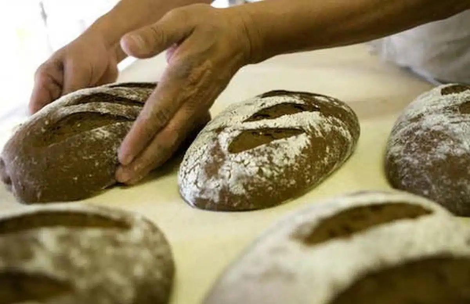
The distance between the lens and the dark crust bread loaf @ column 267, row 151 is 1.020m.
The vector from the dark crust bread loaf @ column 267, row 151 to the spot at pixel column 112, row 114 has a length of 0.185m.
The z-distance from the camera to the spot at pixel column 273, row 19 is 1.125m.
